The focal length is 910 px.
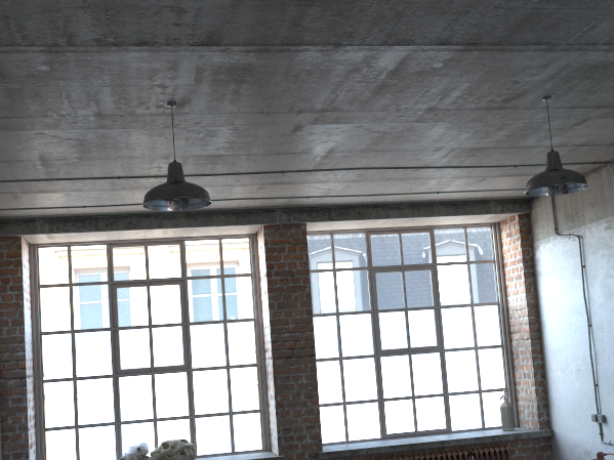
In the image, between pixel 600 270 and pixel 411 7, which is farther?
pixel 600 270

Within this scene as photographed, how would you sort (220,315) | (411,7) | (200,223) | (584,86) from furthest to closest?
(220,315)
(200,223)
(584,86)
(411,7)

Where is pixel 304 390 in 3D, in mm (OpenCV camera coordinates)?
(-24, 2006, 11292)

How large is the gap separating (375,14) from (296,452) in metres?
8.09

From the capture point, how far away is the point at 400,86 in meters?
6.66

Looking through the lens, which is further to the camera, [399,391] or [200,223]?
[399,391]

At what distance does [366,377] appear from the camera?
12242 mm

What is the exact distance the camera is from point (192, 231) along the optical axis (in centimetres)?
1156

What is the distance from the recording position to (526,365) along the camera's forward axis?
475 inches

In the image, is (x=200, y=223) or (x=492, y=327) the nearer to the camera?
(x=200, y=223)

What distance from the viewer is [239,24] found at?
13.0 ft

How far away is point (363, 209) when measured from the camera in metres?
11.7

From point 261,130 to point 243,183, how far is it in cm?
221

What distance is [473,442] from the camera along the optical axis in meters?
11.5

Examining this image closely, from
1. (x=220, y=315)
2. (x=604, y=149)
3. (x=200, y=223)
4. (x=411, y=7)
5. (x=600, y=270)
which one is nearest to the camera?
(x=411, y=7)

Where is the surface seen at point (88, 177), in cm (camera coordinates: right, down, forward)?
(-213, -51, 898)

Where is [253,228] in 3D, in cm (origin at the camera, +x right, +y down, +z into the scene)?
(-68, -1, 1175)

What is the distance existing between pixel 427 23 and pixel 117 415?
8.72 meters

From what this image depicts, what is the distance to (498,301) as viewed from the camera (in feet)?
41.6

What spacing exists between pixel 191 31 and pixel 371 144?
4.55 m

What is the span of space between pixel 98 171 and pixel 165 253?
342cm

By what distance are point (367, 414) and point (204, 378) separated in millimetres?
2238

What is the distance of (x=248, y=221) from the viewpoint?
11414mm
